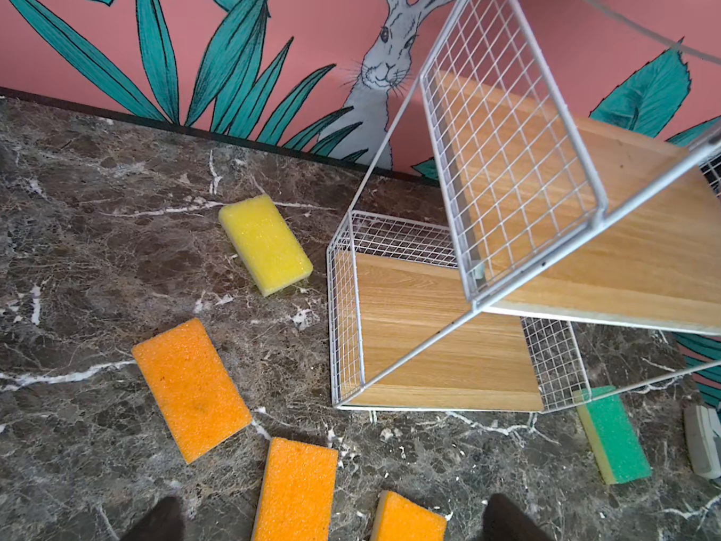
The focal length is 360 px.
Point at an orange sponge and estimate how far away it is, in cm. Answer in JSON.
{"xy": [200, 403], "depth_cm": 34.3}
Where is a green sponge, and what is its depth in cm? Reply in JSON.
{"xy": [623, 462], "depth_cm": 48.2}
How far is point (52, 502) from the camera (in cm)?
29.6
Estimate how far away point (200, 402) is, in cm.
34.3
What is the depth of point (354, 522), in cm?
36.5
